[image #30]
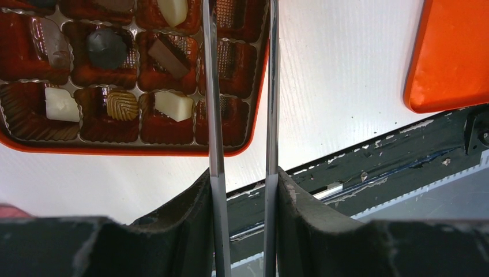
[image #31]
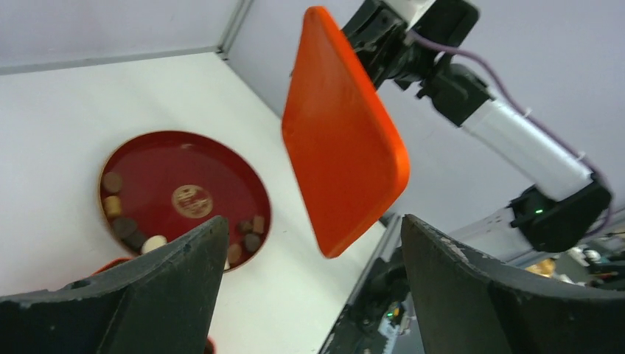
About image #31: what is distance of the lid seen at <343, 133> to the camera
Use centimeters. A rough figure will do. 26 centimetres.
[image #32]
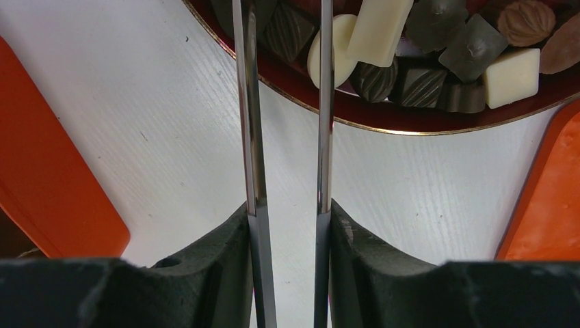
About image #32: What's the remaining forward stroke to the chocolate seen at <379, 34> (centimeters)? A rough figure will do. 6 centimetres.
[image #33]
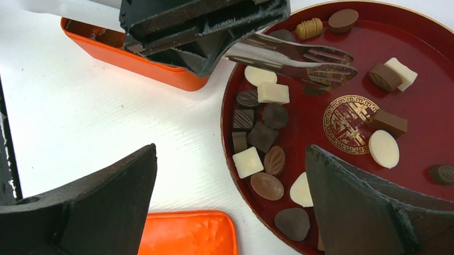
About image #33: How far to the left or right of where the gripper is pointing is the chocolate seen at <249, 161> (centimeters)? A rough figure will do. Right: 2 centimetres.
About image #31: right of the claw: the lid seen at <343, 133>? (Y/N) Y.
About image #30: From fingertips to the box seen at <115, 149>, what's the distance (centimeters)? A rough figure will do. 11 centimetres.
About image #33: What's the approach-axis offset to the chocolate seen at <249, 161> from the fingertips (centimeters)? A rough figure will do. 7 centimetres.
